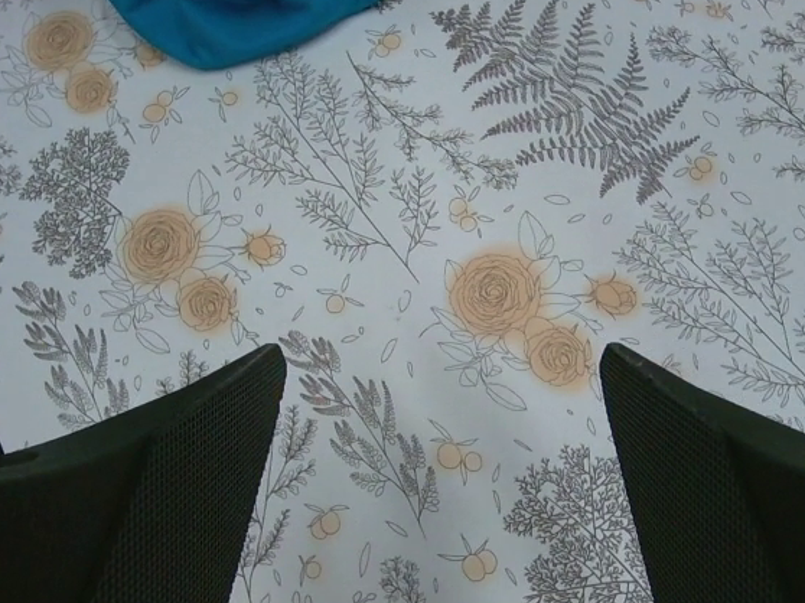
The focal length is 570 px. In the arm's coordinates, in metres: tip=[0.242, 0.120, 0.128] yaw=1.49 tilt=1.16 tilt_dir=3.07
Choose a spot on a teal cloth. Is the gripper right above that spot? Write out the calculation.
Teal cloth: at (220, 0)
Going straight down, the gripper lands at: (452, 399)
Gap right in the image ≈ -0.119 m
Gap up in the image ≈ 0.200 m
Image right, in the arm's axes = (cos(yaw), sin(yaw)) = (cos(1.49), sin(1.49)) = (0.081, 0.997)
Image up, in the arm's axes = (-sin(yaw), cos(yaw)) = (-0.997, 0.081)
Move = gap right * image right + gap up * image up = -0.119 * (0.081, 0.997) + 0.200 * (-0.997, 0.081) = (-0.209, -0.102) m
New position = tip + move = (0.242, 0.120) + (-0.209, -0.102) = (0.033, 0.018) m
Length of the move = sqrt((-0.209)^2 + (-0.102)^2) = 0.233 m
Lined up (within 0.02 m)? 0.233 >= 0.02, so no
